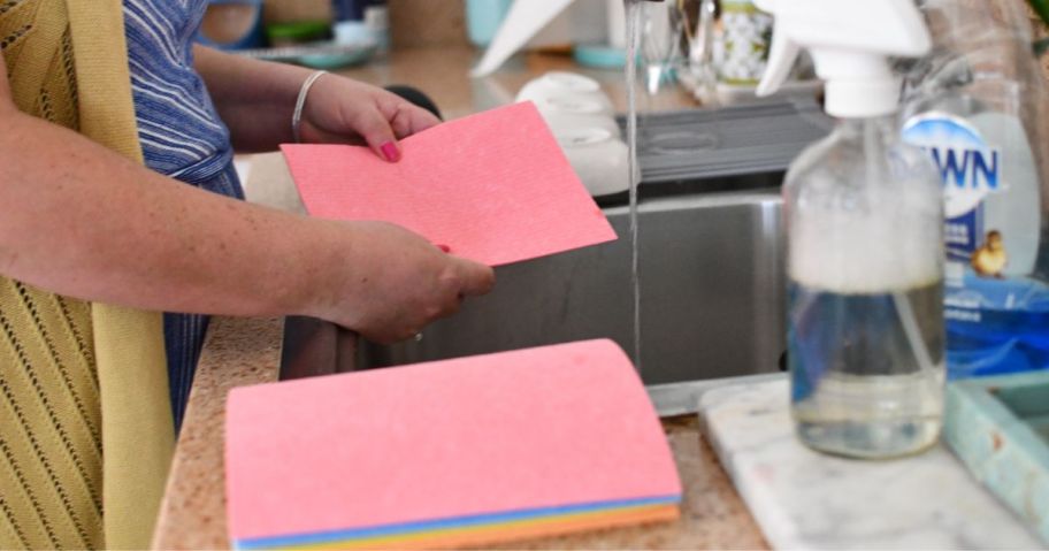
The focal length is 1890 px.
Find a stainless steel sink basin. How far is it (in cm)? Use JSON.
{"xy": [596, 299], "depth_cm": 155.2}
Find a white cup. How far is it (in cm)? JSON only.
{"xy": [565, 90], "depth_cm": 176.0}
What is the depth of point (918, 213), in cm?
105.6
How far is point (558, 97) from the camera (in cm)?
174.2
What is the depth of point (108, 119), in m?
1.278
